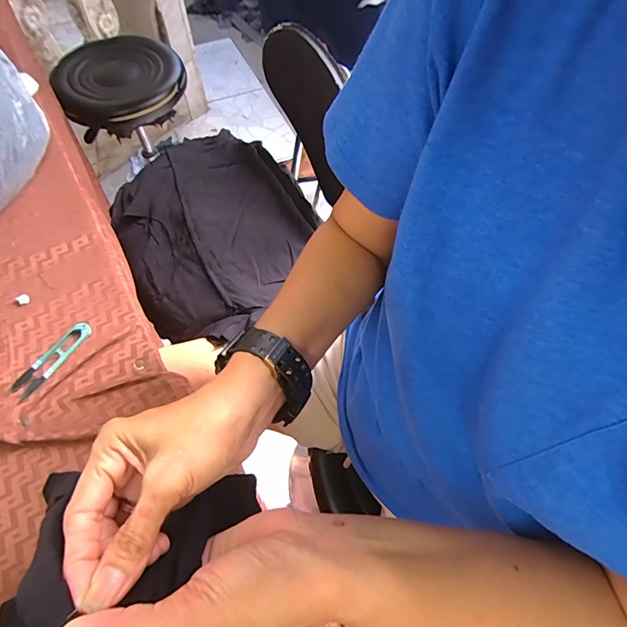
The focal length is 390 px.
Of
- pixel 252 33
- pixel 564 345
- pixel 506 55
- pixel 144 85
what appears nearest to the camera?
pixel 506 55

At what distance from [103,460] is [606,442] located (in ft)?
0.882

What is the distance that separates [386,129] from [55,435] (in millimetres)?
408

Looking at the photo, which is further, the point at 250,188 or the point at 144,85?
the point at 144,85

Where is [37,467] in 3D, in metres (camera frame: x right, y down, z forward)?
(-0.270, 0.150, 0.373)

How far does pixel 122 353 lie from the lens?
1.411ft

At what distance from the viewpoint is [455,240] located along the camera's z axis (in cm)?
24.4

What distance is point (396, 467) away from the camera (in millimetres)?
392

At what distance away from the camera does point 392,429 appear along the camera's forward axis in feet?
1.207

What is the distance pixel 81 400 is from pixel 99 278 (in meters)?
0.155

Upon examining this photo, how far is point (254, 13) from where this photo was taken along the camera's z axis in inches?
75.21

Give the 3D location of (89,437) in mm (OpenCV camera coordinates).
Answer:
(-225, 123, 382)

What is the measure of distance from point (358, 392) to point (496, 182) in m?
0.281

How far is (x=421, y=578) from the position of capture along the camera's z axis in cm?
22.2

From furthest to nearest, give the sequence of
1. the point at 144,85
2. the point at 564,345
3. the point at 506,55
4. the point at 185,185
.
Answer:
1. the point at 144,85
2. the point at 185,185
3. the point at 564,345
4. the point at 506,55

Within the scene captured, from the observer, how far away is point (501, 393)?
0.244 metres

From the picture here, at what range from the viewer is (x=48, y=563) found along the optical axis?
0.193m

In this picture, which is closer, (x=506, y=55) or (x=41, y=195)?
(x=506, y=55)

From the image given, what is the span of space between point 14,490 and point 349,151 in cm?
43.4

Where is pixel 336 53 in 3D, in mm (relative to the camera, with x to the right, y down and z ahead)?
(46, -534, 788)

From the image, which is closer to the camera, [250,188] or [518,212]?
[518,212]

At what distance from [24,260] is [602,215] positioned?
58.2 centimetres

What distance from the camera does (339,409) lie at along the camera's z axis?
0.482 m
